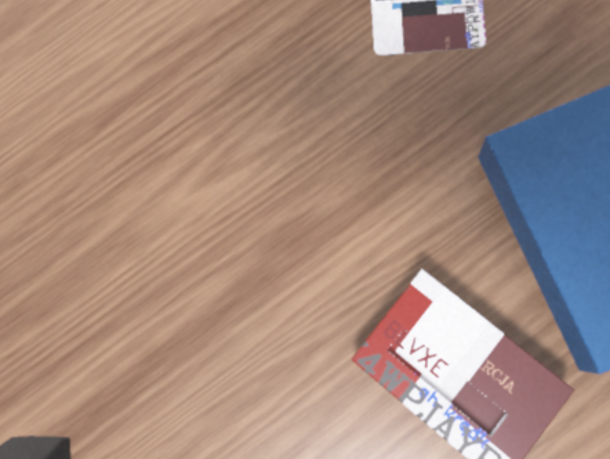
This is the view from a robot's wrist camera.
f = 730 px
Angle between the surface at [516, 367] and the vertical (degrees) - 90°
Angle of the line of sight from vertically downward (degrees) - 11°
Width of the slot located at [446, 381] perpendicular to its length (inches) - 0.4 in
